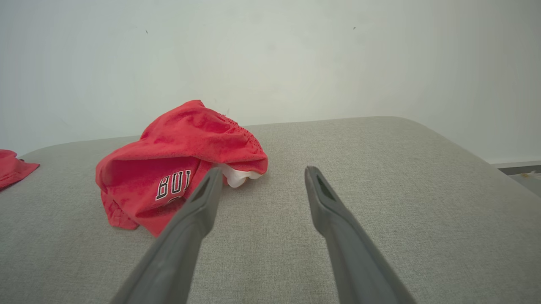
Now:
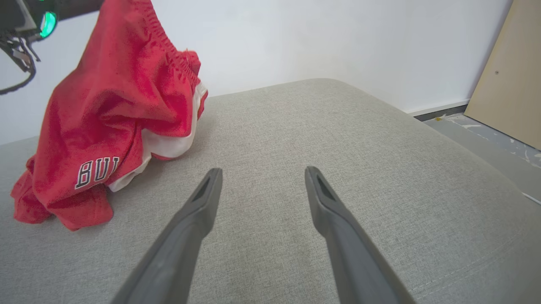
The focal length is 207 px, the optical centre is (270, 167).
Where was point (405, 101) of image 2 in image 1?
[486, 151]
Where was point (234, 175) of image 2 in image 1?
[307, 210]
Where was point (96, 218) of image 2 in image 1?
hidden
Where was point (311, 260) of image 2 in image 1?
out of view
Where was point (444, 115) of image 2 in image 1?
[532, 172]
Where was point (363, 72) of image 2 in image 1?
[440, 114]
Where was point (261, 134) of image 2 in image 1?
[335, 171]
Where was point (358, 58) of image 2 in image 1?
[436, 99]
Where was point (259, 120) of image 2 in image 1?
[332, 156]
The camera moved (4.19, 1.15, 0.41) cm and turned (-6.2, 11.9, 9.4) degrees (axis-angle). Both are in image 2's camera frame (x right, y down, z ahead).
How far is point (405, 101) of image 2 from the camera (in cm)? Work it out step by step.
Match in image 1: (486, 151)
Lens distortion: too large to triangulate
Depth ≈ 83.9 cm
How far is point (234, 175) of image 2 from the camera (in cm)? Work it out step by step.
Match in image 1: (307, 210)
Lens distortion: small
With the camera's turn undone = (307, 210) rotated by (6.2, -11.9, -9.4) degrees = (268, 184)
Disparity in x = 268 - 234 = 34 px
Pixels from centre = 268 - 270 = -2 px
Depth = (focal length * move right - pixels from centre * move ahead) / disparity = (207 * 4.19 - (-2) * 0.41) / 34 = (867.33 - (-0.82)) / 34 = 868.15 / 34 = 25.5 cm
